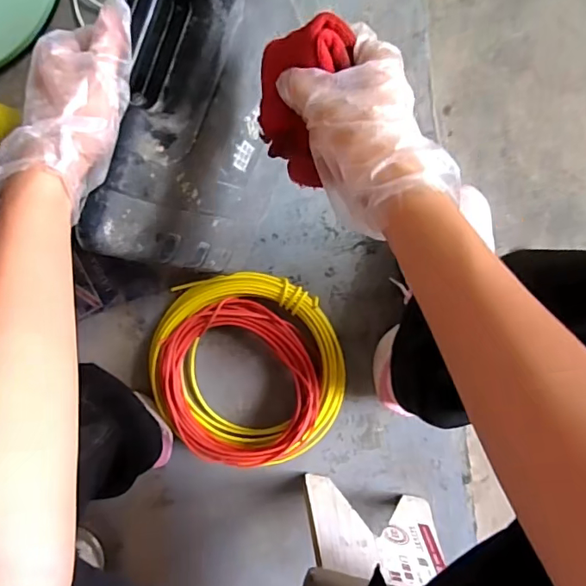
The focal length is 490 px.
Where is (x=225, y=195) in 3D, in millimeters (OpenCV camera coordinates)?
(-67, -96, 488)

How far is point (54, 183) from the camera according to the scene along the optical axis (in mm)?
314

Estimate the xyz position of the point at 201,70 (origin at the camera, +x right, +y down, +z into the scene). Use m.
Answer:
(-0.073, -0.174, 0.393)

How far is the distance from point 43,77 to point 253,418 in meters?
0.47

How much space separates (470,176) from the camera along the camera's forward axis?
69.4cm

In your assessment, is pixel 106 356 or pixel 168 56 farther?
pixel 106 356

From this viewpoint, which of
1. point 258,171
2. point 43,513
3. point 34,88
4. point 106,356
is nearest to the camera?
point 43,513

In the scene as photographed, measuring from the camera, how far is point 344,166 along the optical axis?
0.973ft

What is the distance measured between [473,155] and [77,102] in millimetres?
532

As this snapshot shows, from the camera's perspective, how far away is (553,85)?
68.5cm

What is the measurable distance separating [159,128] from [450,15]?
0.49 metres

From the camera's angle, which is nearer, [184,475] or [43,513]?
[43,513]

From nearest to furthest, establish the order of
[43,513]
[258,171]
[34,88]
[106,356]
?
[43,513], [34,88], [258,171], [106,356]

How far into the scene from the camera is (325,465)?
0.68 meters

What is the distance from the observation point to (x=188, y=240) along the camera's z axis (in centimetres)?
47.1

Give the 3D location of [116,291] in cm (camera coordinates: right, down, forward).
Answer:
(-22.9, -0.1, 63.3)

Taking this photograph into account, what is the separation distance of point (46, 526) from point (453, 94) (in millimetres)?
678

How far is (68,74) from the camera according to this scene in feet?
1.10

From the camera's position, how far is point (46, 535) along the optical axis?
0.21 meters

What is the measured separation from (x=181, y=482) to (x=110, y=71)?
0.55 m

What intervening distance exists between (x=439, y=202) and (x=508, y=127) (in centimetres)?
50.4

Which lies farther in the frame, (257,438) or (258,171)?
(257,438)

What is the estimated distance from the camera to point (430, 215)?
26.3 centimetres
